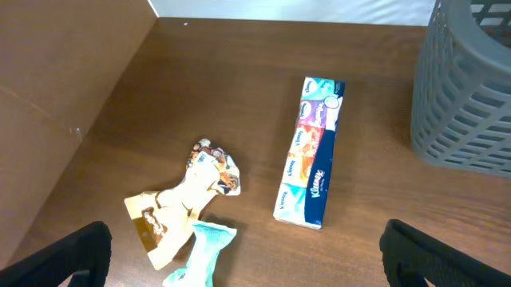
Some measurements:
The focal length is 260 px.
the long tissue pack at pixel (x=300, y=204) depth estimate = 39.4 cm.
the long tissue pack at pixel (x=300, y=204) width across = 7.0 cm.
